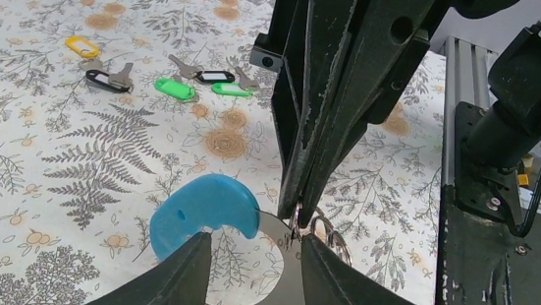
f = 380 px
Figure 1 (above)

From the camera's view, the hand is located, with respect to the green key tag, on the right.
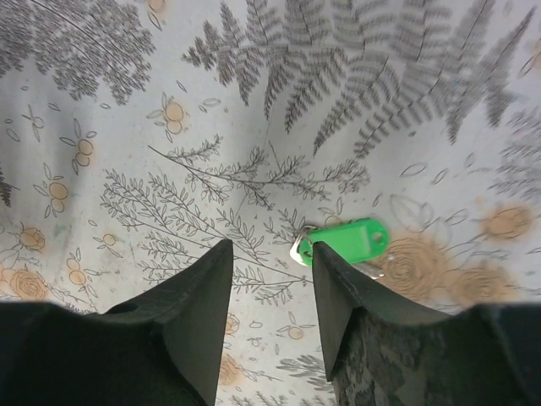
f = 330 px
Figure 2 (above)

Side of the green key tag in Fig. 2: right.
